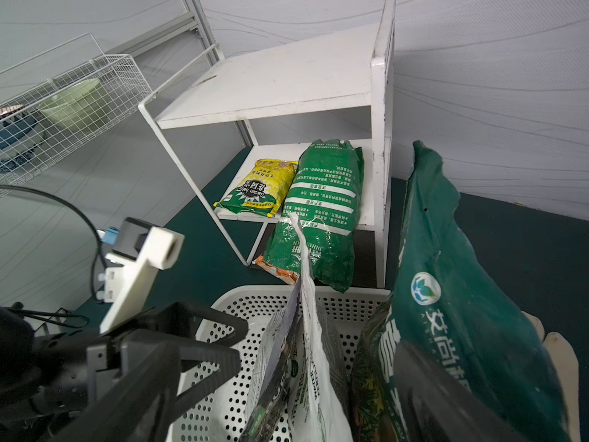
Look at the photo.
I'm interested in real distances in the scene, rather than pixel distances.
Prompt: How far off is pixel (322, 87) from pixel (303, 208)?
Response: 15.2 cm

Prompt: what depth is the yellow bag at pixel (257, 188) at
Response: 40.5 cm

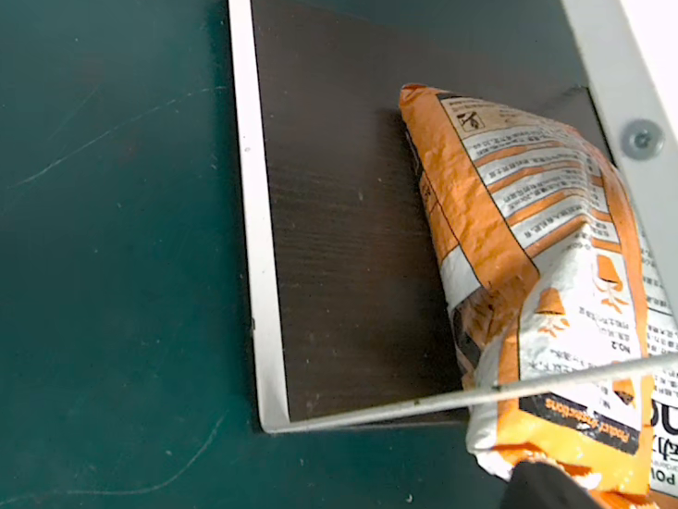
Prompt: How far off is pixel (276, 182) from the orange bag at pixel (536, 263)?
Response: 11.1 cm

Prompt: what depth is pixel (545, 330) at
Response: 24.3 cm

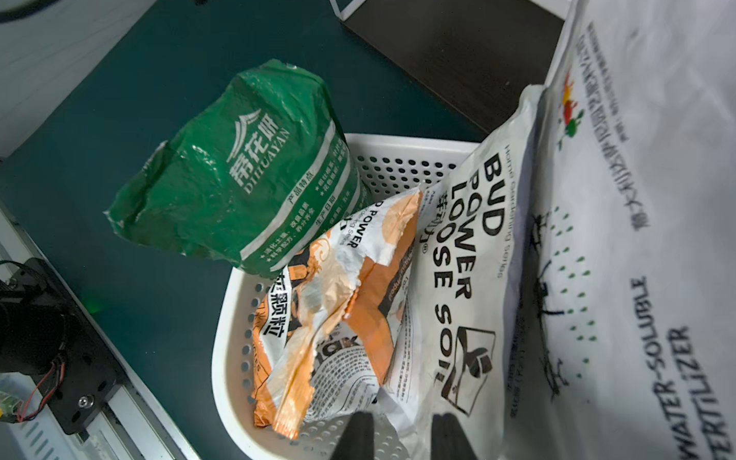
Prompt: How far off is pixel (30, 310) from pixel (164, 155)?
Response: 30.1 cm

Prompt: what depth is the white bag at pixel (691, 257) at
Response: 6.9 cm

